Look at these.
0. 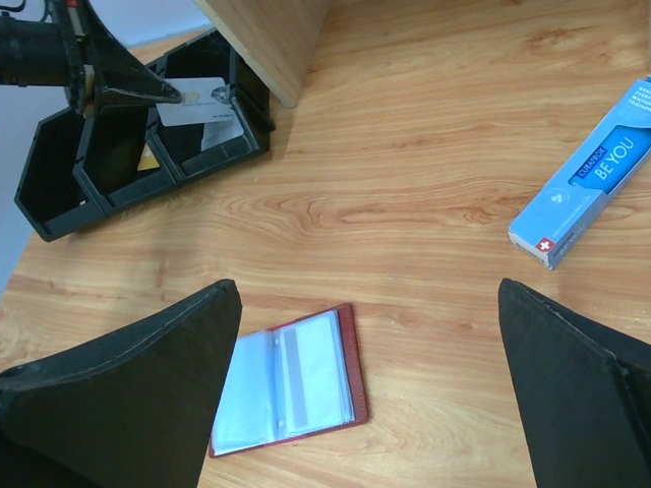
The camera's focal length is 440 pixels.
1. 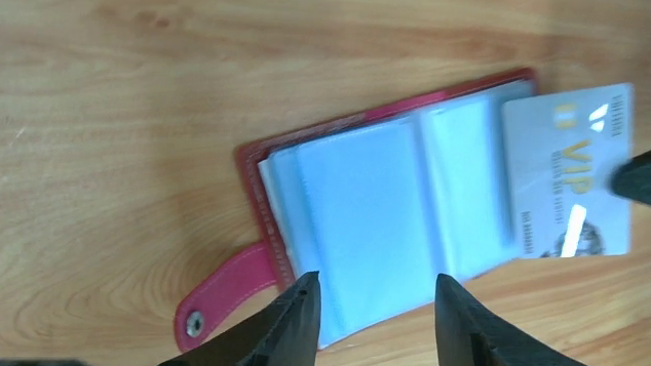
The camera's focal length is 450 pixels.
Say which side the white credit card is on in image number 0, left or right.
Left.
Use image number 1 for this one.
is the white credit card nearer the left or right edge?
Right.
